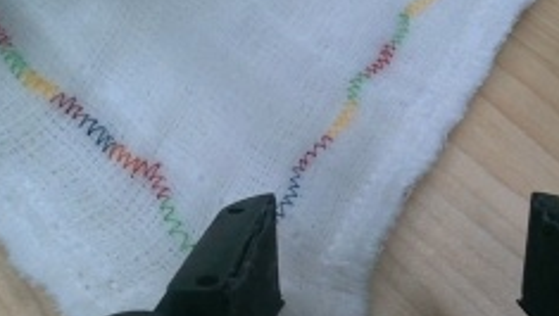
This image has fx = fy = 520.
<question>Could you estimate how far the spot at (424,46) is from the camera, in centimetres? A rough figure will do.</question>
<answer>The depth is 15 cm.</answer>
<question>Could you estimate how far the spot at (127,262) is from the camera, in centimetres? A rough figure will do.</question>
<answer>The depth is 11 cm.</answer>
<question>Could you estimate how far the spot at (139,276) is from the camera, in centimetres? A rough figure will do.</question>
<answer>The depth is 10 cm.</answer>
